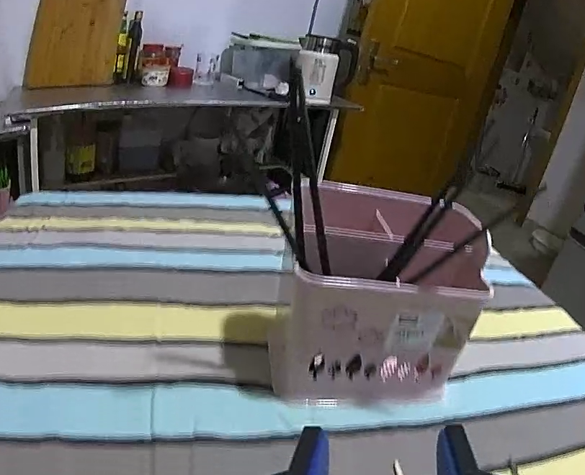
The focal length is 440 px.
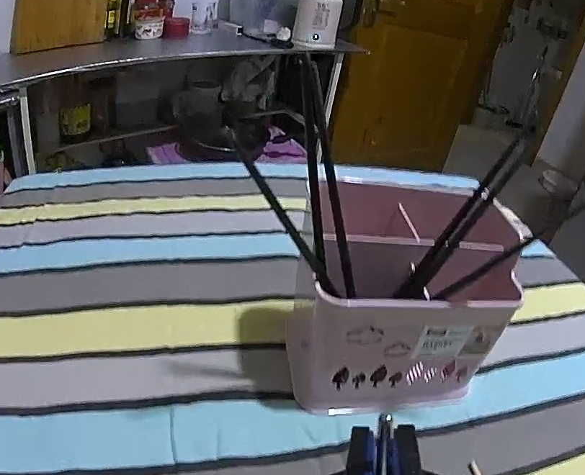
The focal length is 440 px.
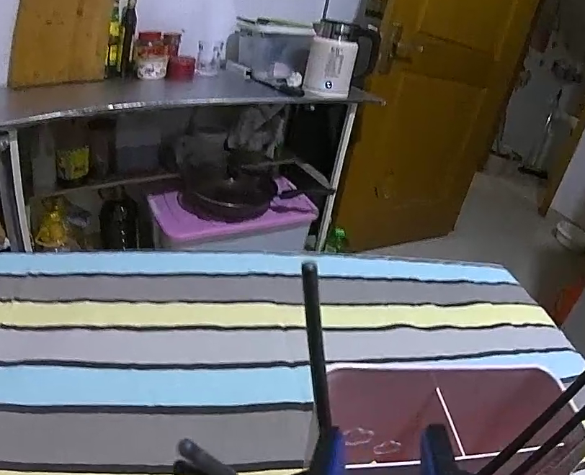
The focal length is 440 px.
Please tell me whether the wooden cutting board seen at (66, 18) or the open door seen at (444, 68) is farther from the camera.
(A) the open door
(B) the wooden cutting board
(A)
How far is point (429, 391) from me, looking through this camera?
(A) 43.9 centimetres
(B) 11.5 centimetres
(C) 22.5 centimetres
(C)
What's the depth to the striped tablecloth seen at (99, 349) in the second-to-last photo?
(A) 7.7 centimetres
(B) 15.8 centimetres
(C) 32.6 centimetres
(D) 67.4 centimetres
(C)
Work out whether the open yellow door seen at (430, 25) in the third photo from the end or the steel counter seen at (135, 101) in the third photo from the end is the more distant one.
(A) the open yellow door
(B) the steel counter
(A)
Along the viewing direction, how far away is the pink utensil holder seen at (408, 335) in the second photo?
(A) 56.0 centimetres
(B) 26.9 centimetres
(B)
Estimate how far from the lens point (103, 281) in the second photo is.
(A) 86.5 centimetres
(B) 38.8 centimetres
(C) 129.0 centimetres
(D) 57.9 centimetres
(B)
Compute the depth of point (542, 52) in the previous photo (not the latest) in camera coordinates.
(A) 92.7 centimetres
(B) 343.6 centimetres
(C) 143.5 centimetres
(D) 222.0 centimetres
(B)
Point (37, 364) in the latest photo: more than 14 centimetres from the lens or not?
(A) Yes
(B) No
(A)
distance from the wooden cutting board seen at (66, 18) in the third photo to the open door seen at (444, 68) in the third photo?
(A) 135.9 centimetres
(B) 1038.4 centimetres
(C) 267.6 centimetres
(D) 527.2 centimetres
(A)
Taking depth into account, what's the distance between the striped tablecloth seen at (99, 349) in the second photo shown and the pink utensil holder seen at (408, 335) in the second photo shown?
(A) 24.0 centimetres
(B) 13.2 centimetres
(A)
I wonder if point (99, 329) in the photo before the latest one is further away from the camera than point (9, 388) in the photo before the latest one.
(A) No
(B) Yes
(B)
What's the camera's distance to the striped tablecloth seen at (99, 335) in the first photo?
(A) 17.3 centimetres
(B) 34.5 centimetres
(B)
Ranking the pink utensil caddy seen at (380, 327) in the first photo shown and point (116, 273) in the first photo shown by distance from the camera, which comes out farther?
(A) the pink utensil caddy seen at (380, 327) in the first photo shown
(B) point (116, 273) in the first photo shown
(B)
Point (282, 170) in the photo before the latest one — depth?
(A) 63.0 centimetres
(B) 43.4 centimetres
(A)
